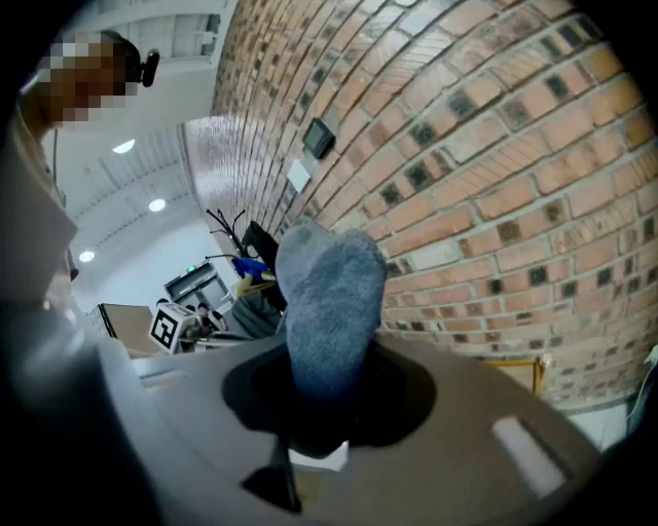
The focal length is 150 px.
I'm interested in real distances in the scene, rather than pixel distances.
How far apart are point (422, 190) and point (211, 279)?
6325mm

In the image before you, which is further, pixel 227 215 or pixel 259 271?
pixel 227 215

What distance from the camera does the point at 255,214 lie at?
94.1 centimetres

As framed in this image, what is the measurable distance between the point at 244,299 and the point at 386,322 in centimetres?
72.3

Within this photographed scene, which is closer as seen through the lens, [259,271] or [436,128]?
[436,128]

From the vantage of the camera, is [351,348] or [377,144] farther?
[377,144]

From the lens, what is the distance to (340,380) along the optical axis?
6.4cm

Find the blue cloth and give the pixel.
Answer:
(326,308)

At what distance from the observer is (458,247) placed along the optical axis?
279 mm

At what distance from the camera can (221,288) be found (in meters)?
4.927

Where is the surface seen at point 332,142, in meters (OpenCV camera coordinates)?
(0.006, -0.302, 0.347)

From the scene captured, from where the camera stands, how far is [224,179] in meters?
1.072

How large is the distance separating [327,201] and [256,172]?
0.483 m

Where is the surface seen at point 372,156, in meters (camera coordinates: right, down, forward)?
(0.096, -0.230, 0.307)

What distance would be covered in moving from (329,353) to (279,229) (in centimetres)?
81.4

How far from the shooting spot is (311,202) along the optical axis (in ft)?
1.725

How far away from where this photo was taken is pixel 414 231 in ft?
1.096

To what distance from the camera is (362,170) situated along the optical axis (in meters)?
0.342
